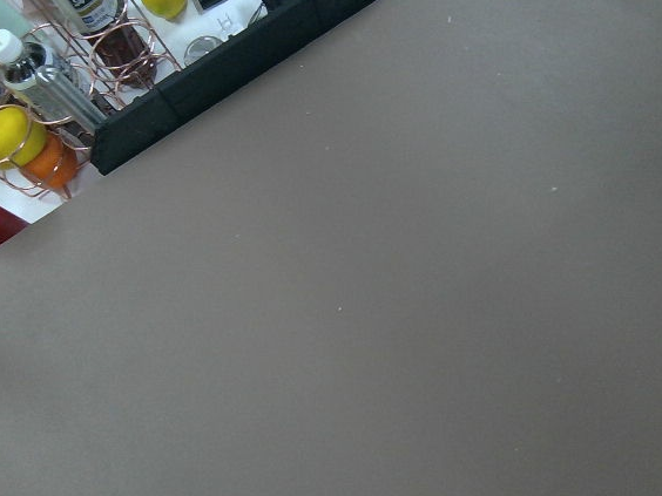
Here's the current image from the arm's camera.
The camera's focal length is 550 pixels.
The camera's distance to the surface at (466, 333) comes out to 0.448 m.
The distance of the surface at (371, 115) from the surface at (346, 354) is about 0.240 m.
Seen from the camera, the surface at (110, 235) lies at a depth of 0.565 m.
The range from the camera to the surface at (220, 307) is 0.506 m.
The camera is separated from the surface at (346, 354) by 0.463 m.
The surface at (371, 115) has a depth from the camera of 0.548 m.
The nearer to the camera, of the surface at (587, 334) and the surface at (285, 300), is the surface at (587, 334).
